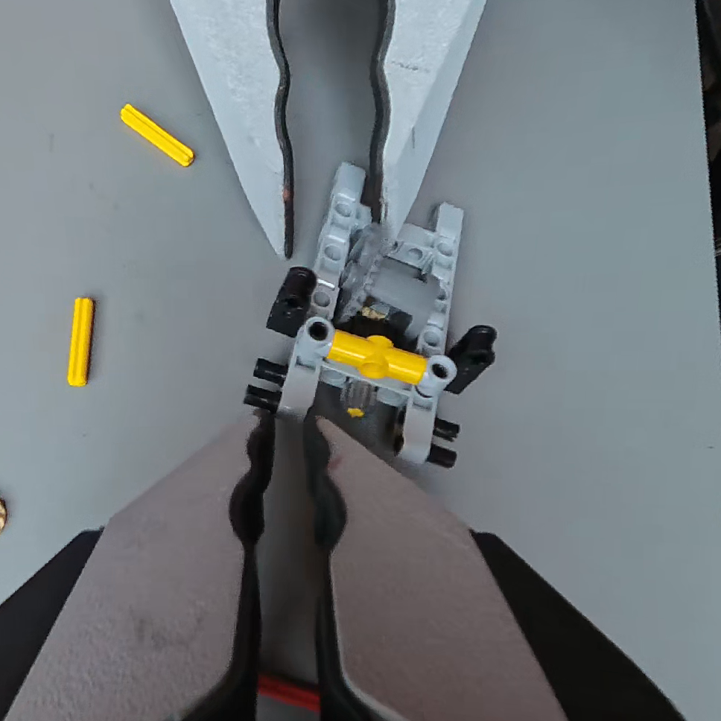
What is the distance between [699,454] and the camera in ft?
0.66

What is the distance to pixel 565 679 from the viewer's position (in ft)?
0.23

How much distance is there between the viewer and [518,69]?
242mm

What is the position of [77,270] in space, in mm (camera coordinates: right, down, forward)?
(-77, -22, 161)

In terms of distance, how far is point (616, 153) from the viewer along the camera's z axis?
0.24m

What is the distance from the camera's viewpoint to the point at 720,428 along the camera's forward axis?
207 millimetres

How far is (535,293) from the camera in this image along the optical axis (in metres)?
0.21

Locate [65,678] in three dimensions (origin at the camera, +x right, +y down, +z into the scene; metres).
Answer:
(-0.035, 0.038, 0.062)

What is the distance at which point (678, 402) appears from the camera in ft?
0.68

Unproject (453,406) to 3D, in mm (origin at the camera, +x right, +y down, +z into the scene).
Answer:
(26, 16, 180)

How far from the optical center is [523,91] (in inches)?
9.40

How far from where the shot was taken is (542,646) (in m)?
0.07
